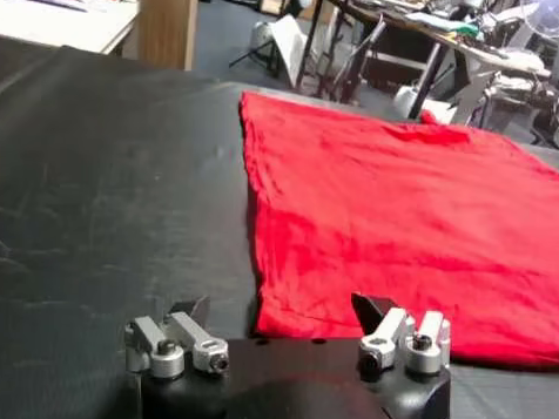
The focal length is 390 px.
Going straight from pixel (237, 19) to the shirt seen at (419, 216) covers 5000 mm.
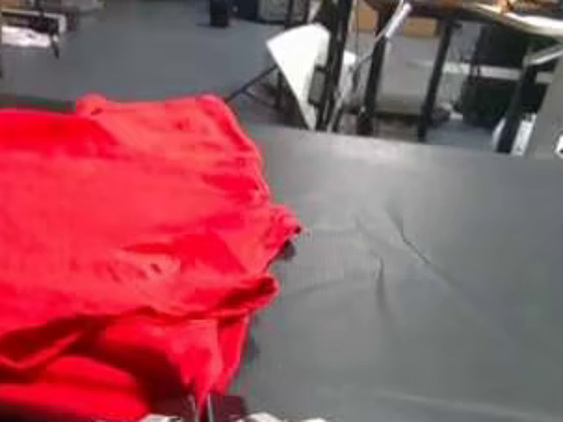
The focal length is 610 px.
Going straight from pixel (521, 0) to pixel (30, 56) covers 3337 mm.
